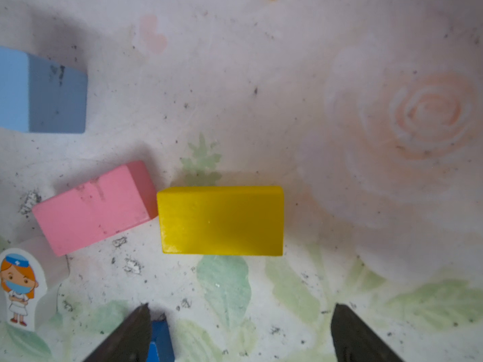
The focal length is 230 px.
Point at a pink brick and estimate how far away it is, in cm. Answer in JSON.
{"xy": [95, 209], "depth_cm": 11.5}
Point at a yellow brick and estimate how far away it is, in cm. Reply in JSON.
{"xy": [222, 219], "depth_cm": 10.8}
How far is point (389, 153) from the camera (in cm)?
10.8
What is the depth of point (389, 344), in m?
0.128
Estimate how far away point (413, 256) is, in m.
0.117
